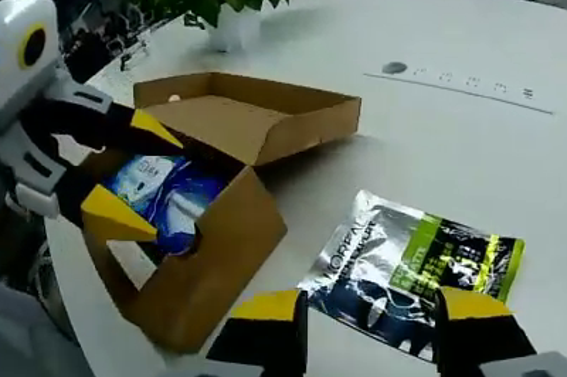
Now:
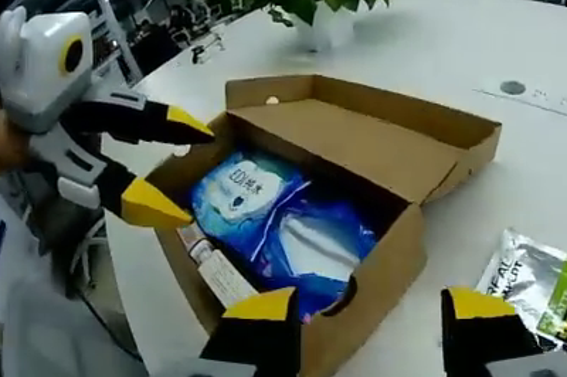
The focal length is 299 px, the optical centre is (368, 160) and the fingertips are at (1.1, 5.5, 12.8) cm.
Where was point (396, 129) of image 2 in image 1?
[259, 111]
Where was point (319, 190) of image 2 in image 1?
[197, 168]
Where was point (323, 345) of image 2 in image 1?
[187, 286]
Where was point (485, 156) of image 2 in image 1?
[338, 127]
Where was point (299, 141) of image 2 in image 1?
[182, 128]
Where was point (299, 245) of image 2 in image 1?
[179, 215]
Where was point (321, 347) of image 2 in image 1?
[185, 288]
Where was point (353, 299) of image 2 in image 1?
[200, 246]
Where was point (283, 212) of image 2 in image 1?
[168, 189]
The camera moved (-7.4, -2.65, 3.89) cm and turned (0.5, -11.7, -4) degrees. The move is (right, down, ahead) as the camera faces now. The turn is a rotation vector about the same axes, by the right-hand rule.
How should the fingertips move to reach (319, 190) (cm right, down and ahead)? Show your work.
In image 1: (197, 168)
Lens distortion: too large to triangulate
Estimated depth ≈ 26.2 cm
Right of the camera = (x − centre x) × depth / focal length = (319 − 368) × 26.2 / 299 = -4.3 cm
Down from the camera = (y − centre y) × depth / focal length = (190 − 160) × 26.2 / 299 = 2.6 cm
Offset = (right, down, depth) − fingertips = (-4.3, 2.6, 26.2) − (1.1, 5.5, 12.8) = (-5.4, -2.9, 13.4) cm
Would closing now pinch that exact spot? no
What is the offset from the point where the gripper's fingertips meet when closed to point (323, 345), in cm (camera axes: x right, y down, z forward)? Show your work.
In image 1: (187, 286)
Lens distortion: large, but it mostly cancels out here
Without the rotation = (187, 286) rotated by (-0.5, 11.7, 4) degrees = (254, 267)
Parallax in y = 267 − 345 = -78 px
Pixels from centre = 267 − 160 = 107 px
Depth = (focal length × move down − pixels from centre × move ahead) / parallax = (299 × (-2.65) − 107 × 3.89) / (-78) = (-792.35 − 416.23) / (-78) = -1208.58 / (-78) = 15.5 cm
Right of the camera ≈ -2.7 cm
Down from the camera ≈ 11.2 cm
Offset = (right, down, depth) − fingertips = (-2.7, 11.2, 15.5) − (1.1, 5.5, 12.8) = (-3.8, 5.7, 2.7) cm
Would closing now pinch that exact spot? no
